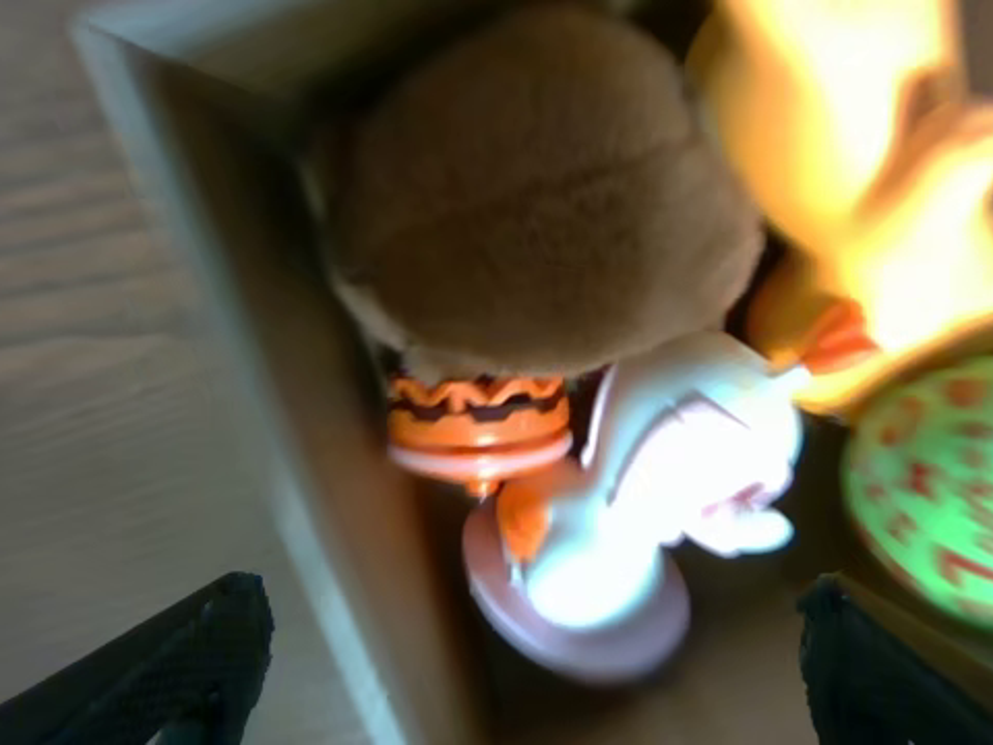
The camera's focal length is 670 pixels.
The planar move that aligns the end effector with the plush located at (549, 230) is 1 cm to the right and 4 cm up.
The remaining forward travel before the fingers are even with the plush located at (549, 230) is 7 cm.
